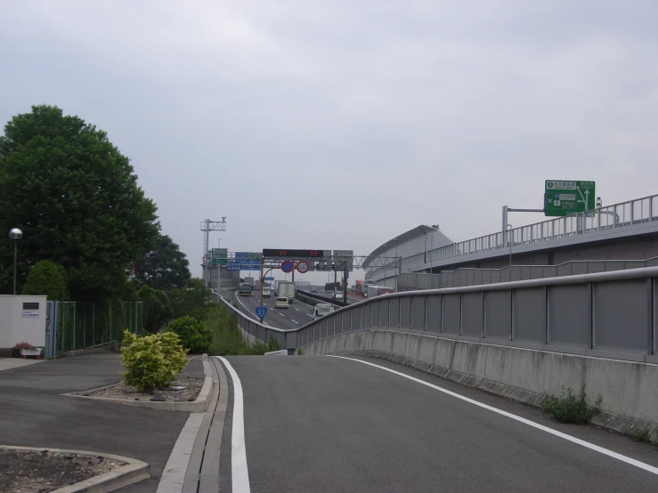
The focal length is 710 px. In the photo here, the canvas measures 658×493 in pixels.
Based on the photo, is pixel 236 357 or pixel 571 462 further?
pixel 236 357

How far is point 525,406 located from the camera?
37.3 feet

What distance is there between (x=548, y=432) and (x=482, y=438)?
102 centimetres

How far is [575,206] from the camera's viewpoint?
3994cm

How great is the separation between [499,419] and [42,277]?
18642 millimetres

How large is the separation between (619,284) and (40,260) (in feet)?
74.4

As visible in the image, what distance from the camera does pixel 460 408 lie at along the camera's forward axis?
1116cm

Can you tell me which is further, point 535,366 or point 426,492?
point 535,366

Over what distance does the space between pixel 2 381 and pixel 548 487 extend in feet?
36.1

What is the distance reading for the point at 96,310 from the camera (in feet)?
97.2

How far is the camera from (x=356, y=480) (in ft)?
22.6

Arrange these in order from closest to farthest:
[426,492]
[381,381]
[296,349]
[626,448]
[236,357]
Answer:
[426,492] → [626,448] → [381,381] → [236,357] → [296,349]

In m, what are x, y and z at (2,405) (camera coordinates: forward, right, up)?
(10.17, -4.71, -2.29)

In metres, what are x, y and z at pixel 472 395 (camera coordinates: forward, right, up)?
(12.72, 2.58, -2.69)

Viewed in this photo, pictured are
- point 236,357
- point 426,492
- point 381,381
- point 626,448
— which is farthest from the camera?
point 236,357

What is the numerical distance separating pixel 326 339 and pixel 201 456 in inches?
1017

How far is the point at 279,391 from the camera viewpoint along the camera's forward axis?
1366 cm

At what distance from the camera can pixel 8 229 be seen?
26.6 meters

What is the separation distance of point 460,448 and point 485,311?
21.1ft

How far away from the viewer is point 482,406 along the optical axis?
1141 centimetres

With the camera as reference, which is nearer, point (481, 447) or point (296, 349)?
point (481, 447)

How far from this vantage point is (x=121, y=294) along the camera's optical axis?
98.9ft

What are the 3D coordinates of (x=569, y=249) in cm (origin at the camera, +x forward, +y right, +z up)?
(3675, 1252, -16)
